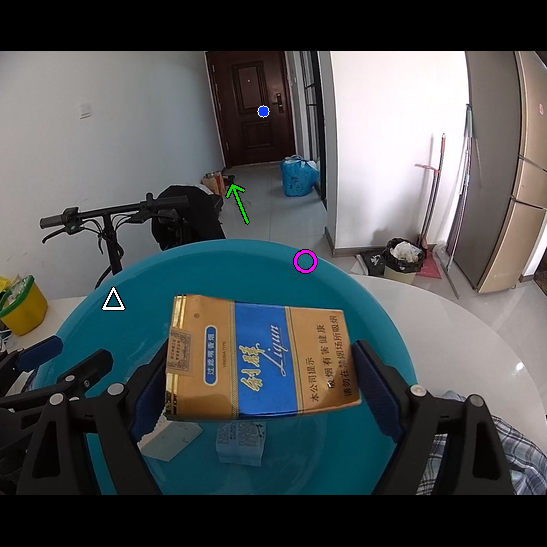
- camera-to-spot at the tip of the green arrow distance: 302.1 cm
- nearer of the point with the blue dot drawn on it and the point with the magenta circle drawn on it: the point with the magenta circle drawn on it
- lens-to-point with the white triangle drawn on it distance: 22.9 cm
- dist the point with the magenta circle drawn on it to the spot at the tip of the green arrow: 310.1 cm
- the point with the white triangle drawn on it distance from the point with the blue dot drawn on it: 389.8 cm
